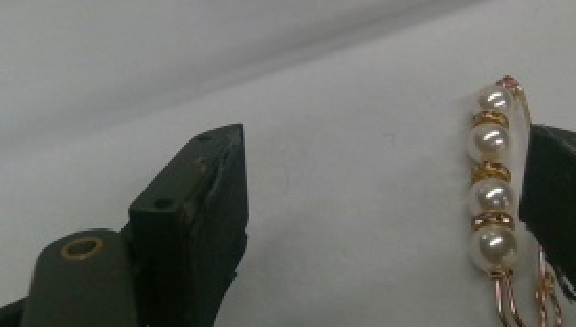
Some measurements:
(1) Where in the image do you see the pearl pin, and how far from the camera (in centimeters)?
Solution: (x=501, y=202), 11.1 centimetres
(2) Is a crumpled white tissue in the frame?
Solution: no
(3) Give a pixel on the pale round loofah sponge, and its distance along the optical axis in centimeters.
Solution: No pale round loofah sponge in view, so I can't say.
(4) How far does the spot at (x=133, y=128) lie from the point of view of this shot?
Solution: 14.0 centimetres
